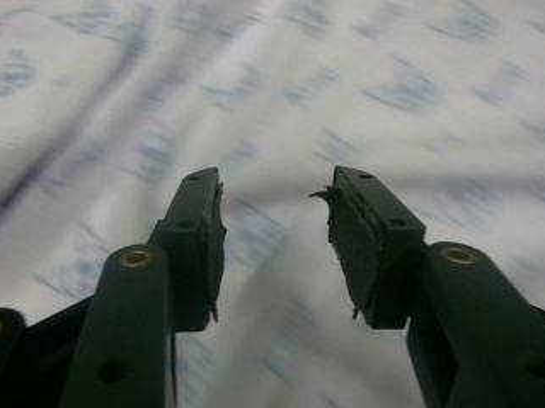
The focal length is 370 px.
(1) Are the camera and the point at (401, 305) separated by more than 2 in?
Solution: Yes.
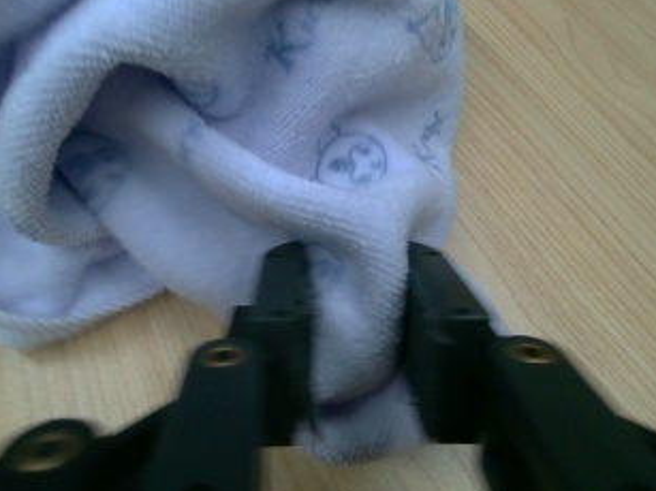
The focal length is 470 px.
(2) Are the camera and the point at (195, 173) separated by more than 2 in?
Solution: Yes.
